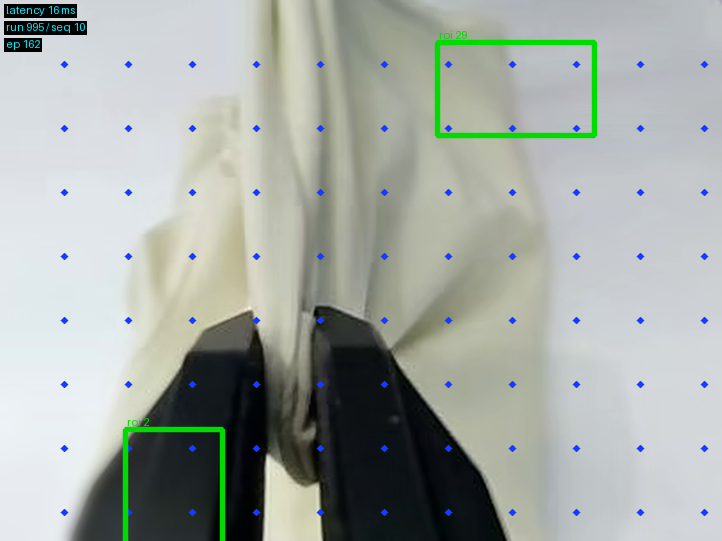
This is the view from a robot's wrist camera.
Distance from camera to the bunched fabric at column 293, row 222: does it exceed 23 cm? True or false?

False.

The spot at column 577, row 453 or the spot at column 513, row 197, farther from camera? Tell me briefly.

I think the spot at column 513, row 197.

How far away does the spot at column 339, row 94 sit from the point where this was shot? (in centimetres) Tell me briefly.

Roughly 12.7 cm.

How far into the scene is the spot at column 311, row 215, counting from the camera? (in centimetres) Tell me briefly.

That's 10.0 cm.

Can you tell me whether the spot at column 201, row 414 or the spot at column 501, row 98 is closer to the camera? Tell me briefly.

That's the spot at column 201, row 414.

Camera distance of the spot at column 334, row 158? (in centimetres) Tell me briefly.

It's 12.0 cm away.

